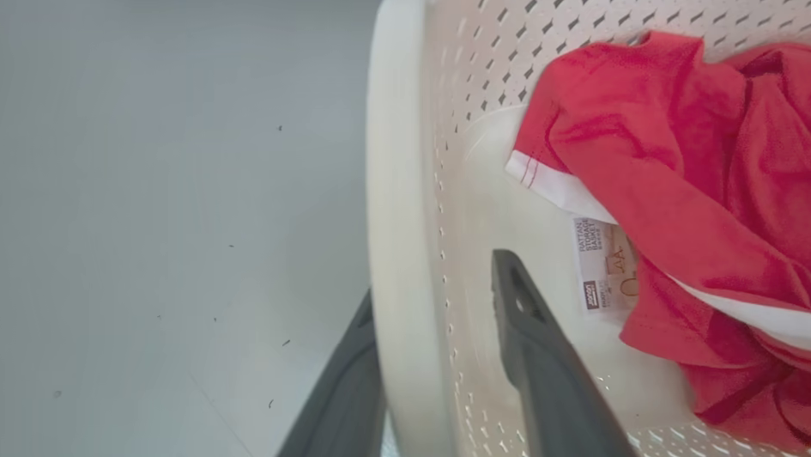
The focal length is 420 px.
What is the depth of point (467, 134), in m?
0.223
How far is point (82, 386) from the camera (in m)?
0.208
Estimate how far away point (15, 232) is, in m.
0.212
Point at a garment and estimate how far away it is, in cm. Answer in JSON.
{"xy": [794, 167], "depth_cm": 18.9}
